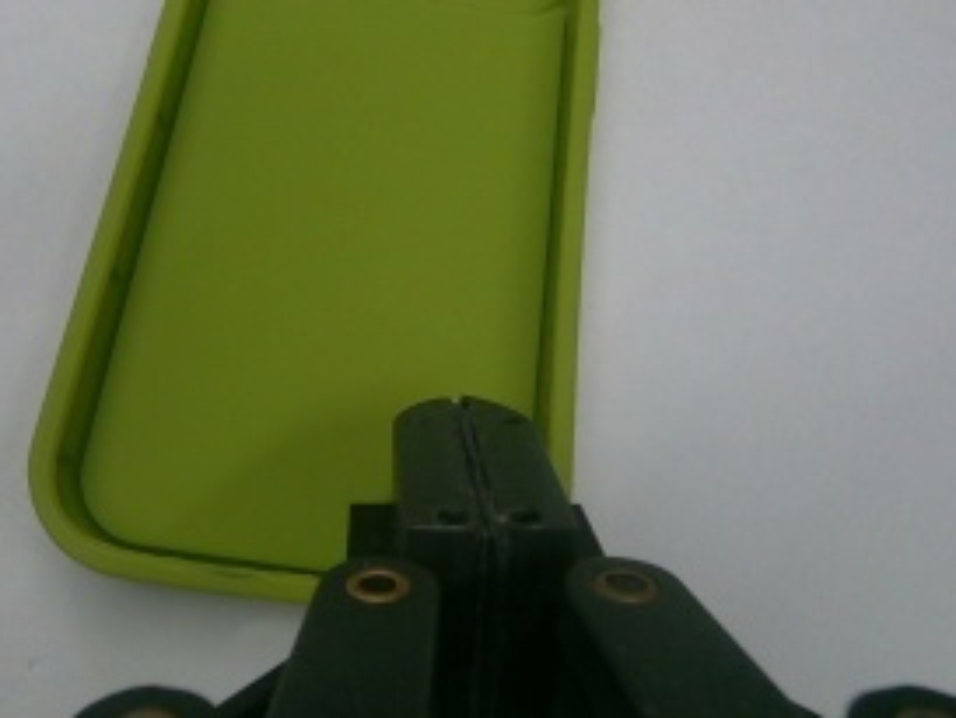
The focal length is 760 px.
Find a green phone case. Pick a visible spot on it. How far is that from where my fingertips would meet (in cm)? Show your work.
Where the fingertips would meet: pixel (444, 470), depth: about 11.4 cm
Green phone case: pixel (330, 281), depth: about 12.0 cm
Forward = object depth - fingertip depth = 12.0 - 11.4 = 0.6 cm
Right of the fingertips: about -1.7 cm
Down from the fingertips: about -2.9 cm
Total distance = sqrt(forward^2 + right^2 + down^2) = sqrt(0.6^2 + (-1.7)^2 + (-2.9)^2) = 3.4 cm
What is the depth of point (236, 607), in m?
0.105
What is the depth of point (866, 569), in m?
0.117
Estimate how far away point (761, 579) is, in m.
0.116
